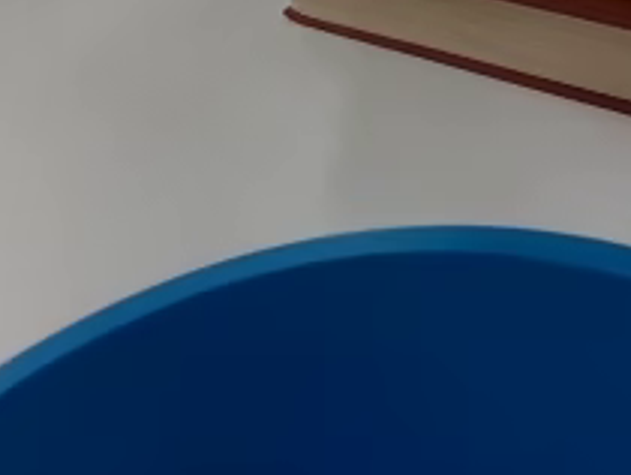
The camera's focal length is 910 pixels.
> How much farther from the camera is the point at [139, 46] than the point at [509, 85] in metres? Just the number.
0.118
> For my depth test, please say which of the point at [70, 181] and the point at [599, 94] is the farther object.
point at [70, 181]
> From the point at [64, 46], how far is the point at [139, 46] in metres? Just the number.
0.051
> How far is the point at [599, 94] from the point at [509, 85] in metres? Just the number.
0.043
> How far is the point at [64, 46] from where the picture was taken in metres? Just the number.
0.509
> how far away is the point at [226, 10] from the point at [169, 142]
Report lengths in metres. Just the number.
0.127
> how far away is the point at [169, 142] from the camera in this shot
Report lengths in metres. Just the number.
0.400
